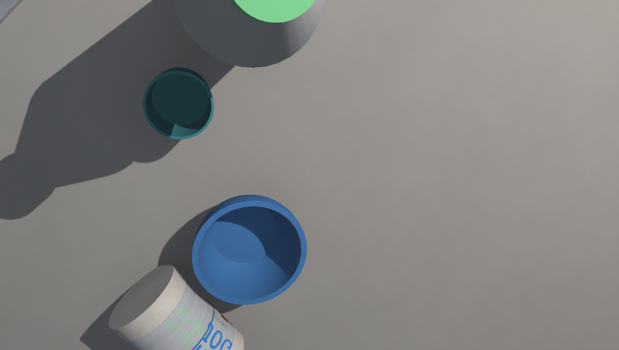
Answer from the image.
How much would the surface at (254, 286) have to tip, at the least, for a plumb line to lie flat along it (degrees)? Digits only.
12

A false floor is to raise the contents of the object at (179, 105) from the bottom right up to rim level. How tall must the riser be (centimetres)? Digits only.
3.9

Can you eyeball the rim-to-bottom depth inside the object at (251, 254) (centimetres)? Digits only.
3.8

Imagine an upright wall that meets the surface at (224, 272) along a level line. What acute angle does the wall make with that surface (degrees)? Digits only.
24

